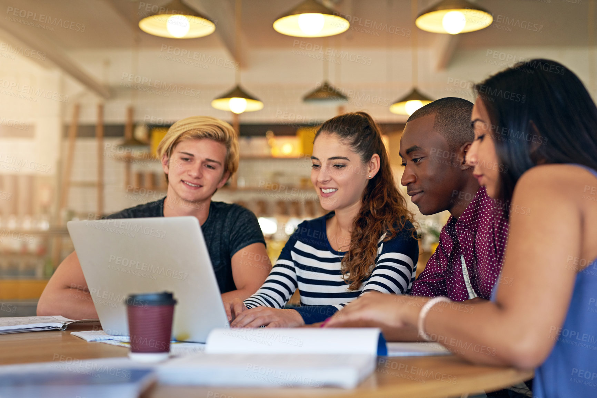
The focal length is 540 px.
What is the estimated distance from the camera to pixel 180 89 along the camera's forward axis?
7.02m

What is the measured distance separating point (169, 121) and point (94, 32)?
4.66 feet

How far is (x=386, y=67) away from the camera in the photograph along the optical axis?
6957 millimetres

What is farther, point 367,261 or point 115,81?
point 115,81

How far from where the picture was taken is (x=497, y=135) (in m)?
1.10

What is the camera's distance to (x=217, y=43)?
257 inches

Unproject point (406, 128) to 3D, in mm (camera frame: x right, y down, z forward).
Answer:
(359, -234, 1785)

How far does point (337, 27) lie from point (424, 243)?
12.0 ft

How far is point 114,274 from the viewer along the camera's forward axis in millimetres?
1244

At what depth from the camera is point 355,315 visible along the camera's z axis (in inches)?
40.4

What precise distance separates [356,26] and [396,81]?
117cm

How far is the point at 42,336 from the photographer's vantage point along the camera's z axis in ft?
4.39

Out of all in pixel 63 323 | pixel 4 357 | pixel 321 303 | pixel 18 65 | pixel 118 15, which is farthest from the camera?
pixel 18 65

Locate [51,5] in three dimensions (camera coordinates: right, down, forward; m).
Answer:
(-2.38, -1.87, 5.20)

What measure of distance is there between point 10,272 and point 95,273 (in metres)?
5.59

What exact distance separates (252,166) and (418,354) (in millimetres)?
6030

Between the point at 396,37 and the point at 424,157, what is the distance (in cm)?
513

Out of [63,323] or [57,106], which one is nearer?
[63,323]

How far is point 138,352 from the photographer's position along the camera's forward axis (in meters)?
0.93

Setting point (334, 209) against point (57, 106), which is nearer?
point (334, 209)

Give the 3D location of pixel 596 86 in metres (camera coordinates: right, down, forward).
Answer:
(3.78, -1.42, 6.82)

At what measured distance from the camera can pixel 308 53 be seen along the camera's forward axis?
22.9 ft

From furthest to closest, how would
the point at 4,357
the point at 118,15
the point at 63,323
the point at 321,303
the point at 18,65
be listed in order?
1. the point at 18,65
2. the point at 118,15
3. the point at 321,303
4. the point at 63,323
5. the point at 4,357
